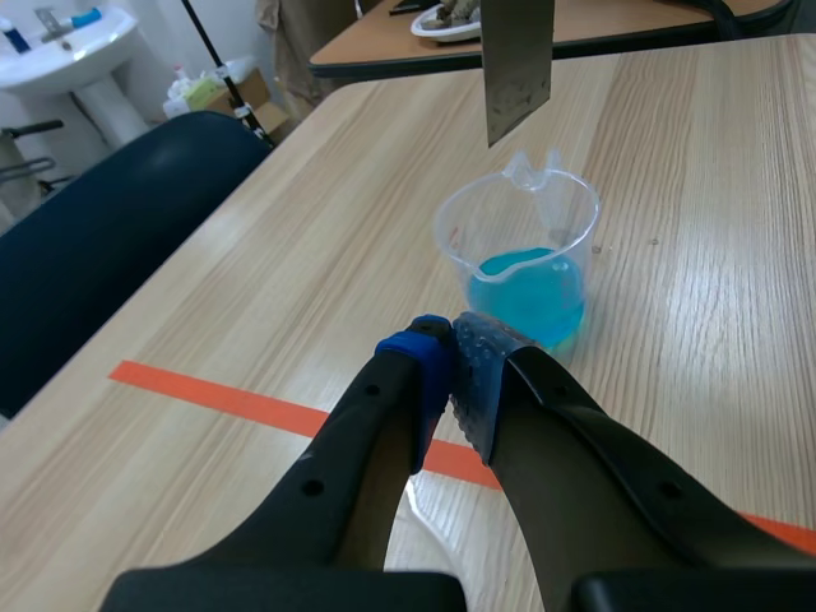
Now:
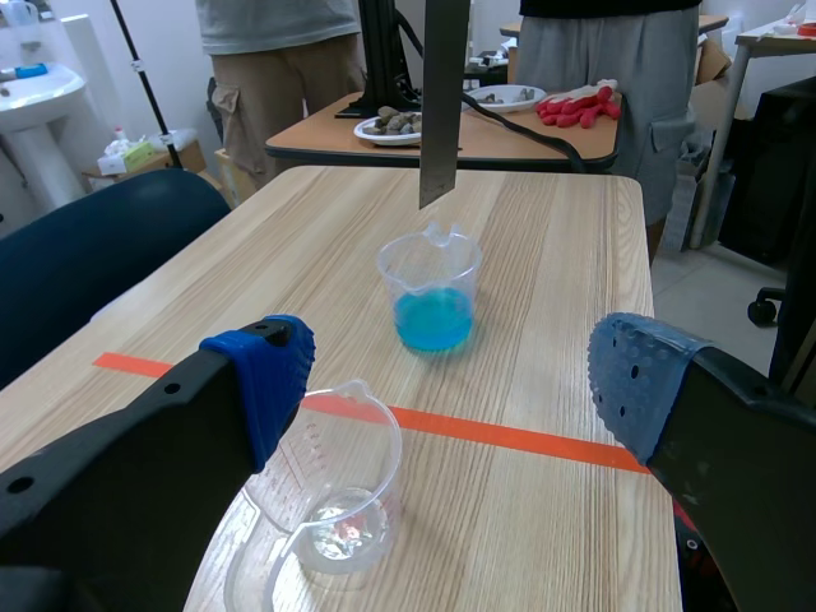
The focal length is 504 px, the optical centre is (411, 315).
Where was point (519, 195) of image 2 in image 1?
[641, 87]
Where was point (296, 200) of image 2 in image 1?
[343, 131]
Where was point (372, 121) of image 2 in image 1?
[434, 12]
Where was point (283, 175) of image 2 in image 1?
[329, 99]
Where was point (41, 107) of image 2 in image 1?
[100, 56]
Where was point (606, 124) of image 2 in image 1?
out of view
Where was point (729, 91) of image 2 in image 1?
out of view
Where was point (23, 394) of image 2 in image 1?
[38, 419]
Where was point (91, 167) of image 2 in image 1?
[158, 114]
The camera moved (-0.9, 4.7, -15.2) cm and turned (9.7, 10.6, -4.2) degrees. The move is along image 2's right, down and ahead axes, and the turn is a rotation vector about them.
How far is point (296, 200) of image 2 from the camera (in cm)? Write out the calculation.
In image 1: (343, 131)
Lens distortion: small
With the camera's turn undone = (343, 131) rotated by (-9.7, -10.6, 4.2) degrees = (261, 210)
Parallax in x = 261 - 296 = -35 px
Pixels from centre = 261 - 411 = -150 px
Depth = (focal length * move right - pixels from centre * move ahead) / parallax = (504 * (-0.9) - (-150) * (-15.2)) / (-35) = (-453.6 - 2280) / (-35) = -2733.6 / (-35) = 78.1 cm
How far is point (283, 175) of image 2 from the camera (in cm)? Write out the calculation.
In image 1: (329, 99)
Lens distortion: small
With the camera's turn undone = (329, 99) rotated by (-9.7, -10.6, 4.2) degrees = (250, 178)
Parallax in x = 250 - 283 = -33 px
Pixels from centre = 250 - 411 = -161 px
Depth = (focal length * move right - pixels from centre * move ahead) / parallax = (504 * (-0.9) - (-161) * (-15.2)) / (-33) = (-453.6 - 2447.2) / (-33) = -2900.8 / (-33) = 87.9 cm
